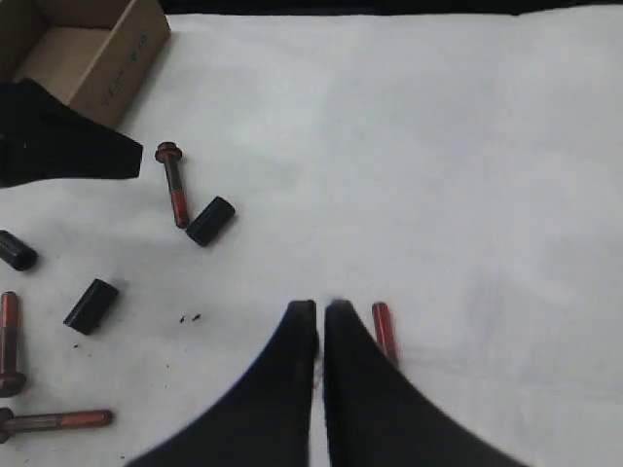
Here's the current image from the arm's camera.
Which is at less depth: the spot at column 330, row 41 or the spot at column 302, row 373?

That would be the spot at column 302, row 373.

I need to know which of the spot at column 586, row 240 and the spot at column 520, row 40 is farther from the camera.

The spot at column 520, row 40, it's more distant.

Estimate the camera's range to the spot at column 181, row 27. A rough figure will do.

Looks like 18 inches.

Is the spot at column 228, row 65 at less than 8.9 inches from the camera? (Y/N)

N

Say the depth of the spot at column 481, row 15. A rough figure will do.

Close to 16 inches.

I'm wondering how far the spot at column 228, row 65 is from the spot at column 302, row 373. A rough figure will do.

It comes to 15 inches.

